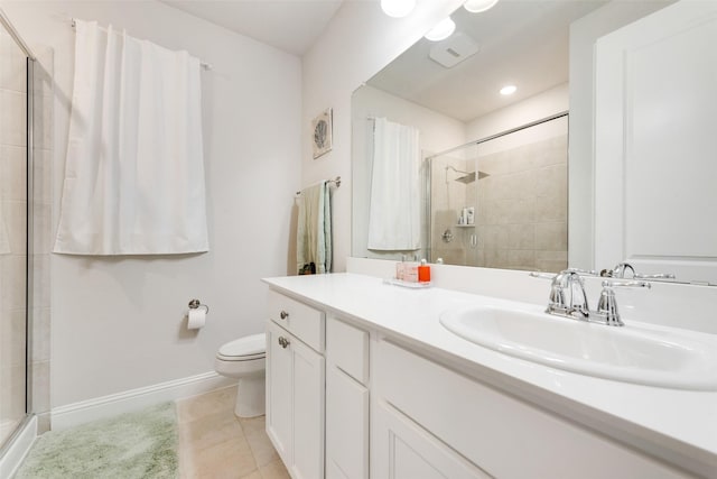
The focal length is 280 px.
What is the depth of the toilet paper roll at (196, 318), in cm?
175.4
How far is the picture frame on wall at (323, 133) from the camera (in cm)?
196.2
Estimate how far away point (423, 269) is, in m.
1.189
